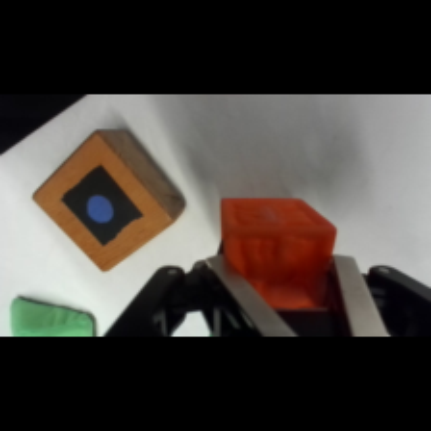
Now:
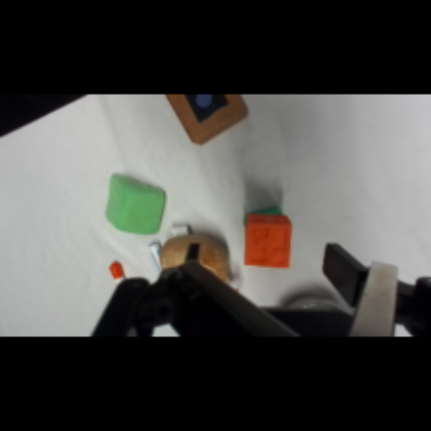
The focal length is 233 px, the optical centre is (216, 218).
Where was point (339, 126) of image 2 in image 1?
[340, 213]
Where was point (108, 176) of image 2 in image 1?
[10, 298]
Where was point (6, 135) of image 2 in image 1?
out of view
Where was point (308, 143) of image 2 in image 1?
hidden
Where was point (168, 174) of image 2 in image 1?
[90, 292]
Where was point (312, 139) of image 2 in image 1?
hidden
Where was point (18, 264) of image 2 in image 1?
out of view
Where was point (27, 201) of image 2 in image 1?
out of view
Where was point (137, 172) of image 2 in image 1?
[47, 291]
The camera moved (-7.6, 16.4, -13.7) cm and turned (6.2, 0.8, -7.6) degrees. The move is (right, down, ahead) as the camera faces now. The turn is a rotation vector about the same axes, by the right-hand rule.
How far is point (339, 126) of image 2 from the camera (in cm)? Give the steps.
Match in image 1: (340, 213)
Lens distortion: small
Without the rotation = (340, 213) rotated by (-6.2, -0.8, 7.6) degrees = (335, 254)
Shift in y = 254 - 126 = 128 px
Pixels from centre = 254 - 218 = 36 px
Depth = (focal length × move down - pixels from centre × move ahead) / shift = (233 × 16.4 - 36 × (-13.7)) / 128 = (3821.2 - (-493.2)) / 128 = 4314.4 / 128 = 33.7 cm
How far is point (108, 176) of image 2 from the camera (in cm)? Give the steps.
Match in image 1: (10, 298)
Lens distortion: small
Without the rotation = (10, 298) rotated by (-6.2, -0.8, 7.6) degrees = (-15, 298)
Shift in x = -15 - 108 = -123 px
Pixels from centre = -15 - 216 = -231 px
Depth = (focal length × move right - pixels from centre × move ahead) / shift = (233 × (-7.6) - (-231) × (-13.7)) / (-123) = (-1770.8 - 3164.7) / (-123) = -4935.5 / (-123) = 40.1 cm
